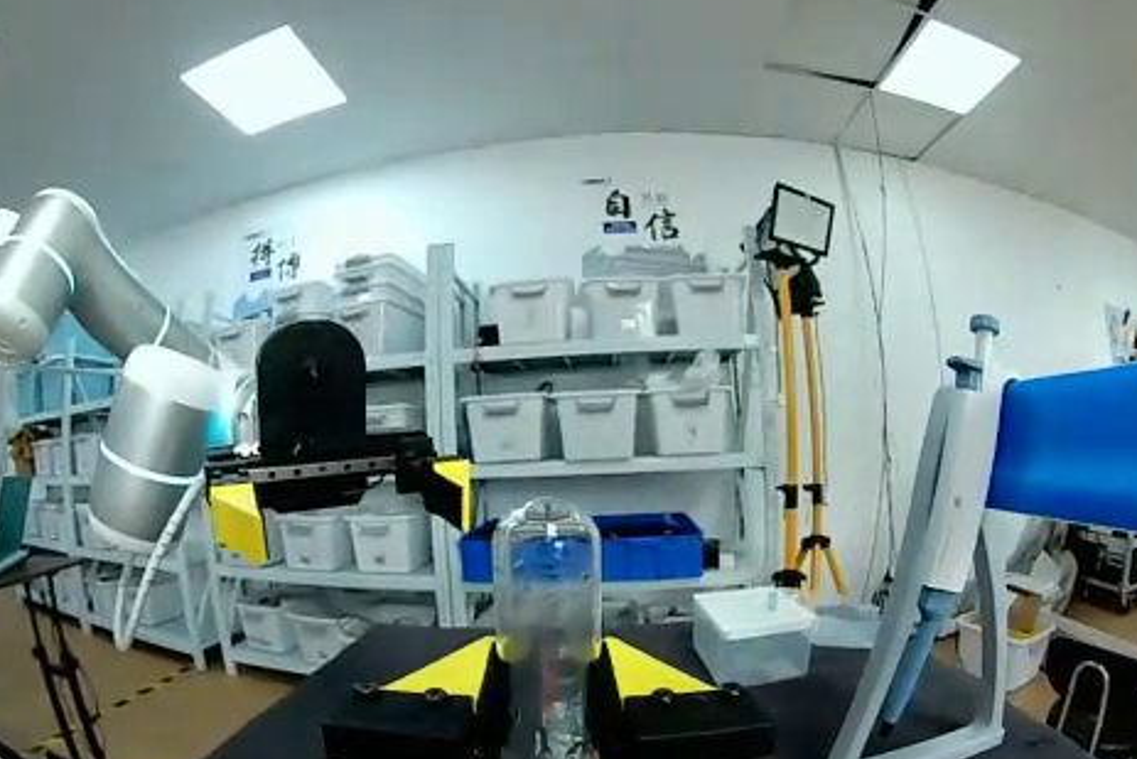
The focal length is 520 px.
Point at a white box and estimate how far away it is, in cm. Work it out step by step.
Location: (595, 416)
Edges: (560, 426), (633, 423)
Size in the image = sqrt((633 - 560)**2 + (426 - 423)**2) = 73 px
True size ~ 24.6 cm
Distance from the camera = focal length * true size / size in the image = 520 * 24.6 / 73 = 175.2 cm
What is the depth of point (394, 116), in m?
2.05
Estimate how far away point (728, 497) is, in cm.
226.8
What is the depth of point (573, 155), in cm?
234.0
